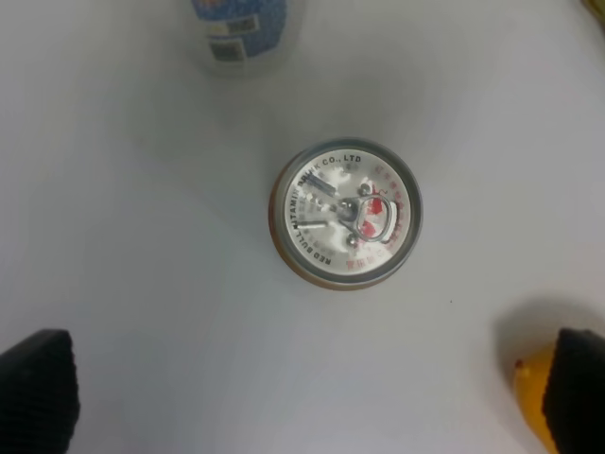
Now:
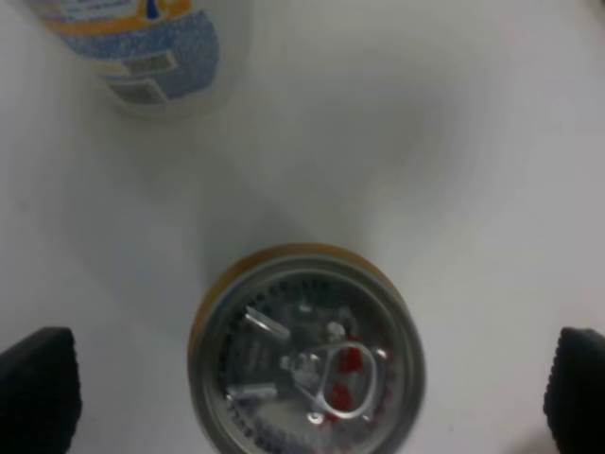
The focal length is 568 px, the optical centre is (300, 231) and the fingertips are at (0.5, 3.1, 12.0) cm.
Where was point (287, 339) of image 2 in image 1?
[333, 193]
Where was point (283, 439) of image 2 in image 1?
[331, 254]
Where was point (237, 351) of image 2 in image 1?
[302, 200]
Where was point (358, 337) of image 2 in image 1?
[380, 192]
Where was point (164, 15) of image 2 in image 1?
out of view
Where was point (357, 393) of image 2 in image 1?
[379, 227]
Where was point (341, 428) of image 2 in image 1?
[368, 248]
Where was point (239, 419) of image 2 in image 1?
[304, 241]
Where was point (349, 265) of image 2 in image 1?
[374, 145]
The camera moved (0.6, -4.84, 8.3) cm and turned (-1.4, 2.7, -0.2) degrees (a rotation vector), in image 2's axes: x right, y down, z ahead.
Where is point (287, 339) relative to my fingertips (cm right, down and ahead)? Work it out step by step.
Same point in image 1: (333, 193)
Lens distortion: small
Corrected for the turn = (333, 193) rotated by (1.4, -2.7, 0.2) degrees = (306, 179)
Shift in y = 179 − 339 = -160 px
Pixels from centre = 179 − 231 = -52 px
Depth = (focal length × move down − pixels from centre × move ahead) / shift = (568 × (-4.84) − (-52) × 8.3) / (-160) = (-2749.12 − (-431.6)) / (-160) = -2317.52 / (-160) = 14.5 cm
Right of the camera = (x − centre x) × depth / focal length = (287 − 300) × 14.5 / 568 = -0.3 cm
Down from the camera = (y − centre y) × depth / focal length = (339 − 231) × 14.5 / 568 = 2.8 cm
From the fingertips = (right, down, depth) − fingertips = (-0.3, 2.8, 14.5) − (0.5, 3.1, 12.0) = (-0.8, -0.3, 2.5) cm
Between the fingers? no
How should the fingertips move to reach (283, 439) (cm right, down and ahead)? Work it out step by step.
Same point in image 1: (331, 254)
Lens distortion: small
Corrected for the turn = (331, 254) rotated by (1.4, -2.7, 0.2) degrees = (304, 240)
Shift in y = 240 − 439 = -199 px
Pixels from centre = 240 − 231 = 9 px
Depth = (focal length × move down − pixels from centre × move ahead) / shift = (568 × (-4.84) − 9 × 8.3) / (-199) = (-2749.12 − 74.7) / (-199) = -2823.82 / (-199) = 14.2 cm
Right of the camera = (x − centre x) × depth / focal length = (283 − 300) × 14.2 / 568 = -0.4 cm
Down from the camera = (y − centre y) × depth / focal length = (439 − 231) × 14.2 / 568 = 5.2 cm
From the fingertips = (right, down, depth) − fingertips = (-0.4, 5.2, 14.2) − (0.5, 3.1, 12.0) = (-0.9, 2.1, 2.2) cm
Between the fingers? no
